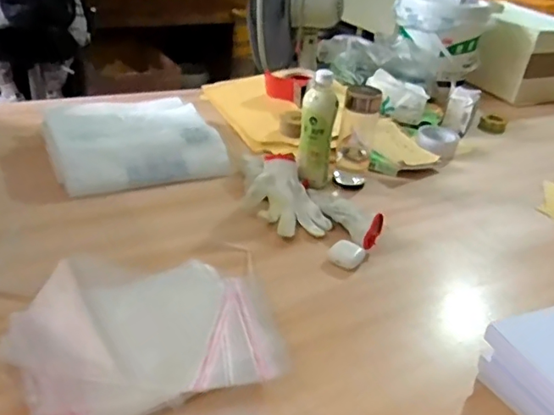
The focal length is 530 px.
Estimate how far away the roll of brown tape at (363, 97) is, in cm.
97.3
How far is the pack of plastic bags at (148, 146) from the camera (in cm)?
104.4
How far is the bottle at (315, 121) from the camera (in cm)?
96.7
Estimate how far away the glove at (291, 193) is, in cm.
91.5
